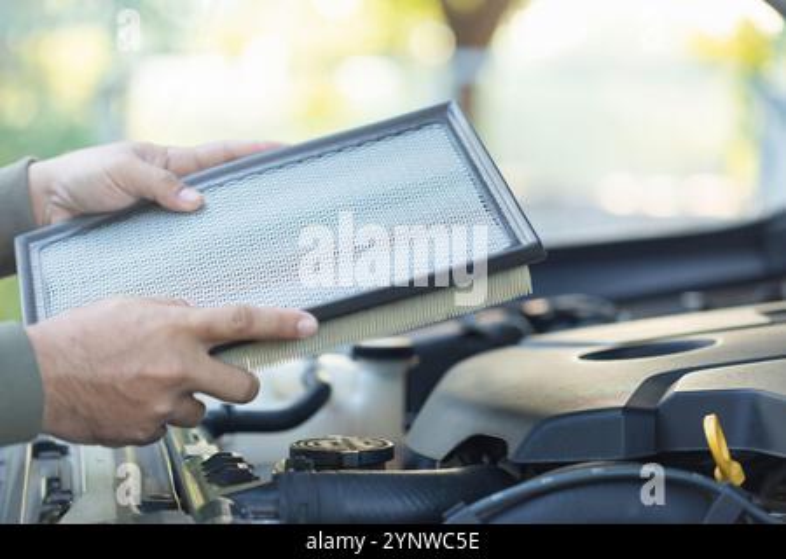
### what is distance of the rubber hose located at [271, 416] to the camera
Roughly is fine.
139 cm

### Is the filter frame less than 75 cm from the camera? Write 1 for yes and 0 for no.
0

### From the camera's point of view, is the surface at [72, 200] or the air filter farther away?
the surface at [72, 200]

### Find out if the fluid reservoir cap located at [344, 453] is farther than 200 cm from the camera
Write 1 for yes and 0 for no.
0

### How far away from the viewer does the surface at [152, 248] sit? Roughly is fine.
118 cm

